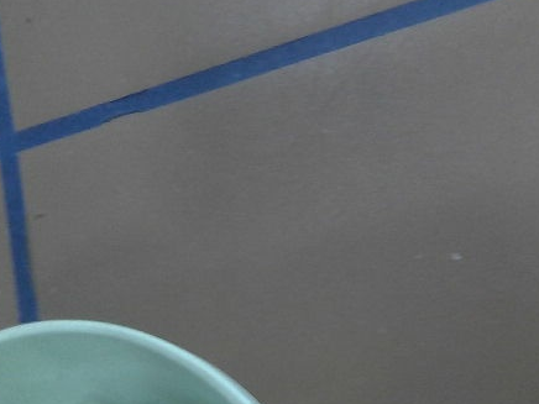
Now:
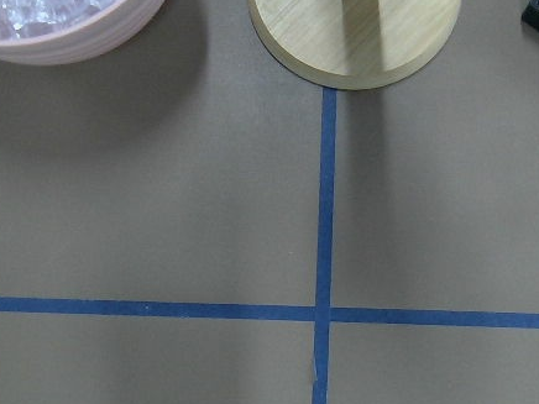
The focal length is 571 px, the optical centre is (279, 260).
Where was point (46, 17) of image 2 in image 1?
out of view
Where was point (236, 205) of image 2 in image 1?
out of view
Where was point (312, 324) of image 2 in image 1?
out of view
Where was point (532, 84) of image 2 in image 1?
out of view
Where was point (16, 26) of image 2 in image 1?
out of view
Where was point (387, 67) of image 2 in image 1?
out of view
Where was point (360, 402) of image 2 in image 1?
out of view
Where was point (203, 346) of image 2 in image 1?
out of view
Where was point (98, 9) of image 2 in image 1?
out of view
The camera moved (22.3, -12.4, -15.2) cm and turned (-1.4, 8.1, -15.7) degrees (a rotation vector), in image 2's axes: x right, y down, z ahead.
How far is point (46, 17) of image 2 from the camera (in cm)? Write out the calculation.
Same point in image 1: out of view, so can't triangulate
Depth by eye ≈ 37.9 cm
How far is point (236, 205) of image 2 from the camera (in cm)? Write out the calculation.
Same point in image 1: out of view, so can't triangulate
Depth by eye ≈ 39.3 cm
